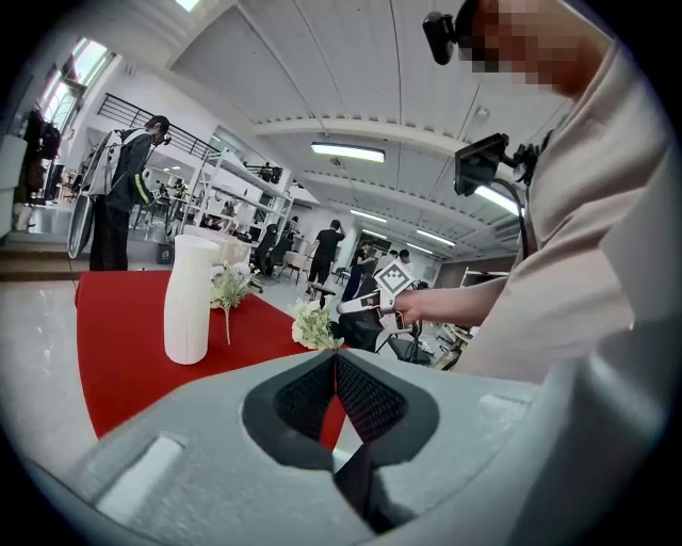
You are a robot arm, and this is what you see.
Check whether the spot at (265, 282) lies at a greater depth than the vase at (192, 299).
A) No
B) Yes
B) Yes
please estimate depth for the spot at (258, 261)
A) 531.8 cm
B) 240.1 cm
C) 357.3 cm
B) 240.1 cm
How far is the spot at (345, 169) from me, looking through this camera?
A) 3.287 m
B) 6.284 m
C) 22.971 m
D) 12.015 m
A) 3.287 m
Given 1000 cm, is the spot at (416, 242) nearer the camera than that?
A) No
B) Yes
B) Yes
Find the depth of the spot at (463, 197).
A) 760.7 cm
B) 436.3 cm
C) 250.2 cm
C) 250.2 cm
